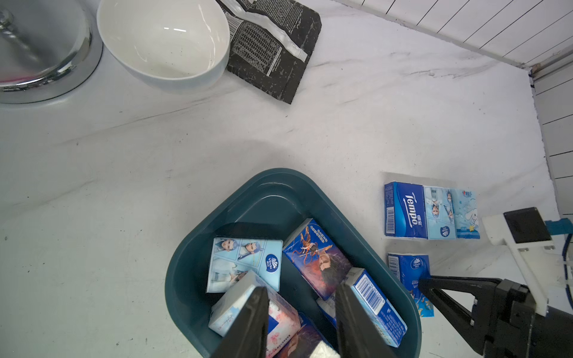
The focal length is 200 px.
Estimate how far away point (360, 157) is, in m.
0.306
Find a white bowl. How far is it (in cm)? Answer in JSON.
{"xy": [164, 40], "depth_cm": 24.3}
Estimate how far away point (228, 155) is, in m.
0.254
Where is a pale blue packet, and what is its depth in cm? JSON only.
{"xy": [244, 263], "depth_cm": 20.8}
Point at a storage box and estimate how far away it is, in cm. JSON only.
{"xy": [272, 198], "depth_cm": 25.6}
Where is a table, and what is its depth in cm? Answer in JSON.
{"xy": [340, 139], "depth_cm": 30.3}
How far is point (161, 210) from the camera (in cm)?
22.3
